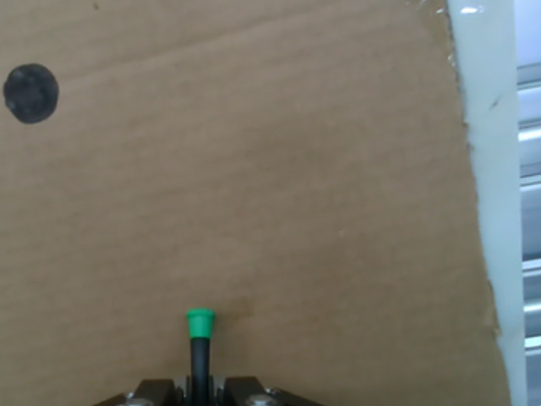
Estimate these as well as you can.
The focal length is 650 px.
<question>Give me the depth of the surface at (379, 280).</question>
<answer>About 279 mm</answer>
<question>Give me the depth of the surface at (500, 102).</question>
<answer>About 262 mm</answer>
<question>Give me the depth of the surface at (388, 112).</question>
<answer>About 254 mm</answer>
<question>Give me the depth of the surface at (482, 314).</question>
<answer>About 290 mm</answer>
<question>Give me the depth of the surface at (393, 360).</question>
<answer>About 293 mm</answer>
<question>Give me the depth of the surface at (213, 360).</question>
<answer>About 286 mm</answer>
